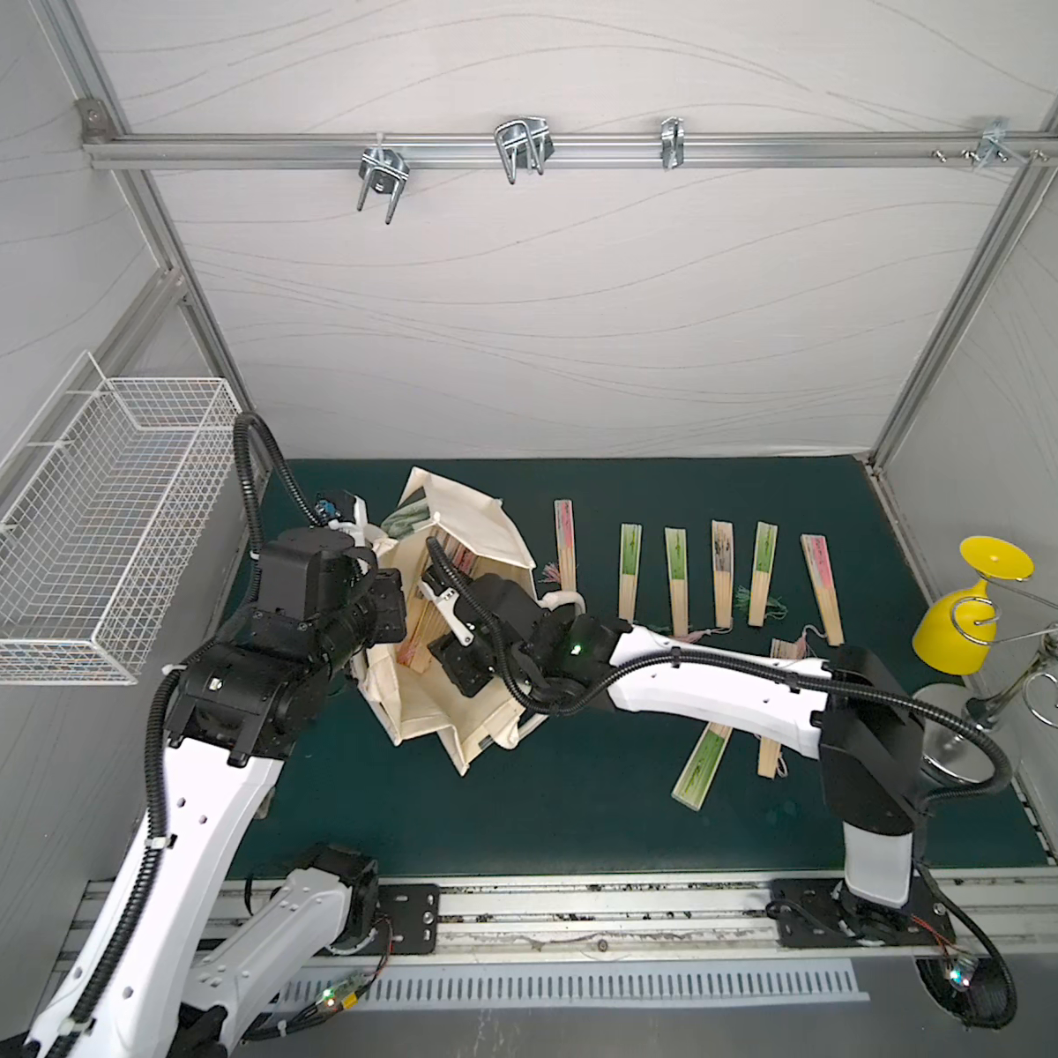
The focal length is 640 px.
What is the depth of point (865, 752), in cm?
45.7
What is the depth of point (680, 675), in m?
0.54
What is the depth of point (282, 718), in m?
0.44
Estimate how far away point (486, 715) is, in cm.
76.1
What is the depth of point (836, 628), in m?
1.01
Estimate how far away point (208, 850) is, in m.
0.40
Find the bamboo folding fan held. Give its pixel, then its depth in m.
(629, 535), 1.124 m
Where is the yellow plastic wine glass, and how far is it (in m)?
(954, 632), 0.687 m
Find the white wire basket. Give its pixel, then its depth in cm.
(150, 464), 79.2 cm
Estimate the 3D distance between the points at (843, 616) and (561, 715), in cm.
63.6
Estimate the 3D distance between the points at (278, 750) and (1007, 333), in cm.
108.5
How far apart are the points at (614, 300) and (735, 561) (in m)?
0.47
